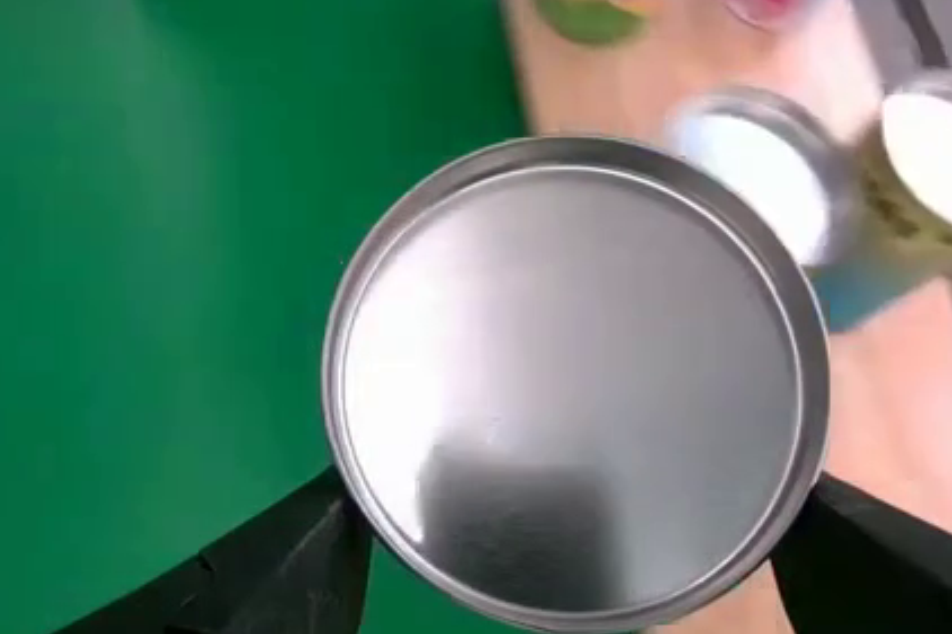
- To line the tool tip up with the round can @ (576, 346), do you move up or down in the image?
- It's up.
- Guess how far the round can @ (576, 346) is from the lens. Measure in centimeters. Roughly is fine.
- 10 cm or so.
